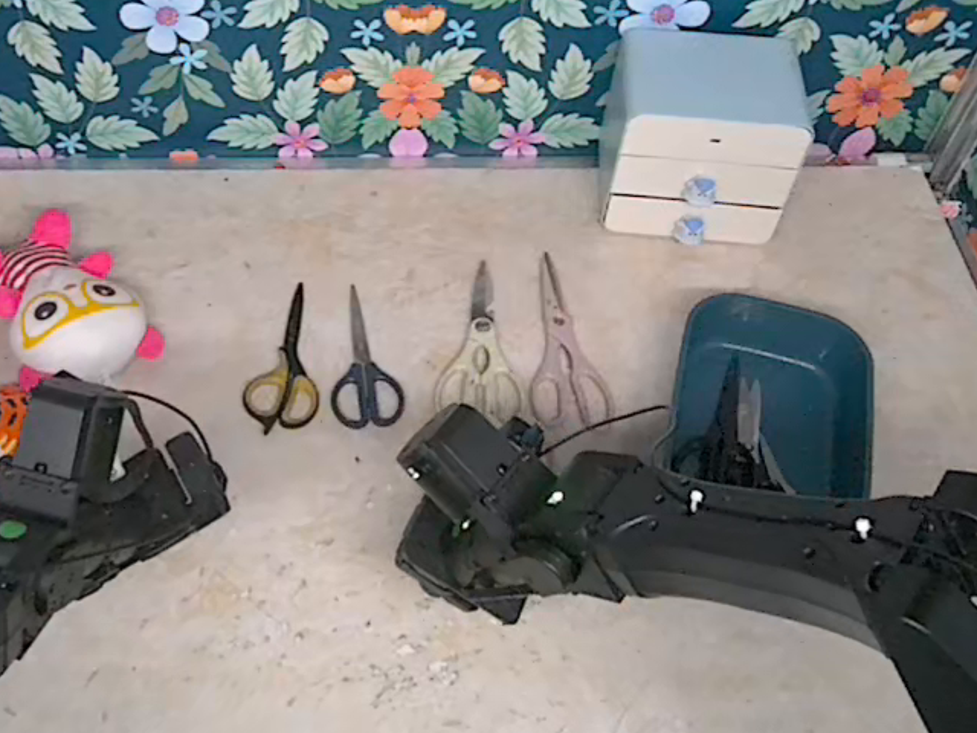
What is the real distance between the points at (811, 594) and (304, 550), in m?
0.497
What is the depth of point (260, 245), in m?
1.169
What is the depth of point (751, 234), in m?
1.149
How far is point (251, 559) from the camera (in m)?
0.943
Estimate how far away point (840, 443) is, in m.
0.995
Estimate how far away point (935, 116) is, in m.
1.226
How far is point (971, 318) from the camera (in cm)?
111.3
